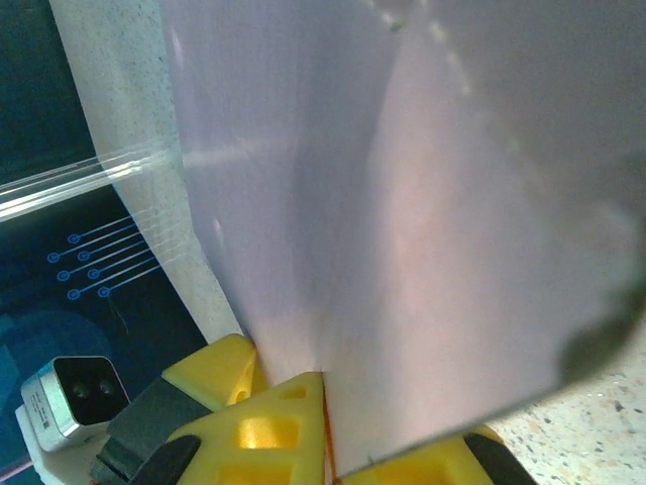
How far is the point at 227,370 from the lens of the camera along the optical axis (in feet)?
0.583

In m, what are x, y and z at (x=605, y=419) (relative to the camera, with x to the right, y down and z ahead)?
(0.077, 0.047, 0.107)

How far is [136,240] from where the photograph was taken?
2.283ft

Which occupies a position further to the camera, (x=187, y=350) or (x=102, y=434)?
(x=187, y=350)

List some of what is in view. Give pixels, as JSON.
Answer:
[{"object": "pink sheet", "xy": [404, 202]}]

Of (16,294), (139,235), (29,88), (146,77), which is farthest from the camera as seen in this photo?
(139,235)

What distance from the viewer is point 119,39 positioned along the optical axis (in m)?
0.292

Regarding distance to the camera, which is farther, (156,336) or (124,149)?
(156,336)

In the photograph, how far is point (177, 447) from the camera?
0.061 meters

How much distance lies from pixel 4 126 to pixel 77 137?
10.1 cm

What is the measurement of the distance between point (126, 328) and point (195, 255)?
0.316m

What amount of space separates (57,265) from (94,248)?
0.197ft

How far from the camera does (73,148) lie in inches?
25.78

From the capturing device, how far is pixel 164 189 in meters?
0.388

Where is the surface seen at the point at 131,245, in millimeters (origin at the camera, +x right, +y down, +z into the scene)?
(-338, -3, 690)

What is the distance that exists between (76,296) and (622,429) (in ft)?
2.320

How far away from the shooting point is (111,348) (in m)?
0.611

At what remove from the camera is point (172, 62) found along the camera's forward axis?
230 millimetres
